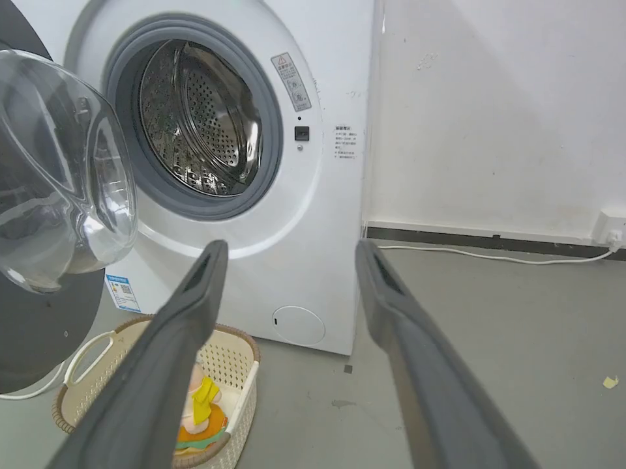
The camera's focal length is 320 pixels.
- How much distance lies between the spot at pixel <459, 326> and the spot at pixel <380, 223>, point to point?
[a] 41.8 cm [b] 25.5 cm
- [a]
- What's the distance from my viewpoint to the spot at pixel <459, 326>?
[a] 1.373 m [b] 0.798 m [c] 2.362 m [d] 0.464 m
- [b]
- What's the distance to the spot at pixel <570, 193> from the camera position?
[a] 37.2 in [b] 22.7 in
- [a]
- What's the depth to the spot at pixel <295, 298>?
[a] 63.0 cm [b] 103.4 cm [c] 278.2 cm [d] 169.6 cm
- [a]
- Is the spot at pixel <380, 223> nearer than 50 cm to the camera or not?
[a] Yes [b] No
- [b]
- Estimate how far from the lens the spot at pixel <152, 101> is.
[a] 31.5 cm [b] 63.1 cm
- [b]
